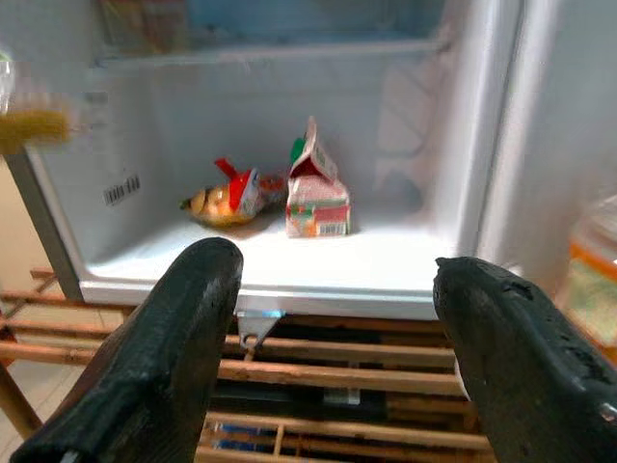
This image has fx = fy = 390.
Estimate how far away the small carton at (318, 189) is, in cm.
42.1
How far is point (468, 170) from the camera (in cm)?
28.7
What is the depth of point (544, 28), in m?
0.22
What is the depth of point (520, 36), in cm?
23.7
